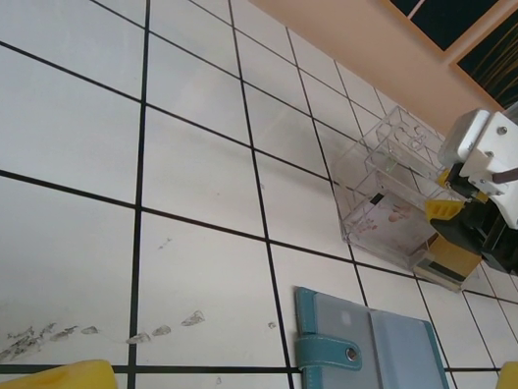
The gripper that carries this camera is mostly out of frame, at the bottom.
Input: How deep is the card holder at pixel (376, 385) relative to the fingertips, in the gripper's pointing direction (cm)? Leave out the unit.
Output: 13.5
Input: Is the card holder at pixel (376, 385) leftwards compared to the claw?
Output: No
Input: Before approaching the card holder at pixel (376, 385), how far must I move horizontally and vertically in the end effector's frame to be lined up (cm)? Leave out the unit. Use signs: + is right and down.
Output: [5.2, 14.7]
